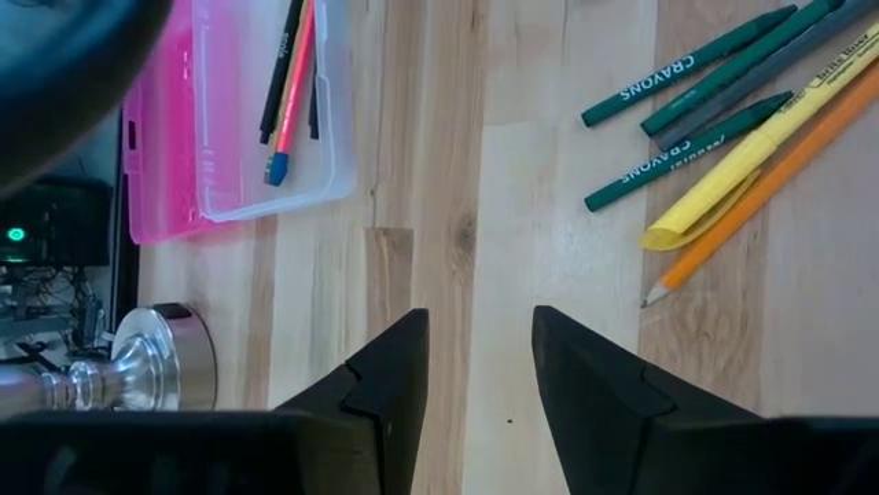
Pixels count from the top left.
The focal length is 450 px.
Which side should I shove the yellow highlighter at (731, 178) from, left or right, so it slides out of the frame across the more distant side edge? right
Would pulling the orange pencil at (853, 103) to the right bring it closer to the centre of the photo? no
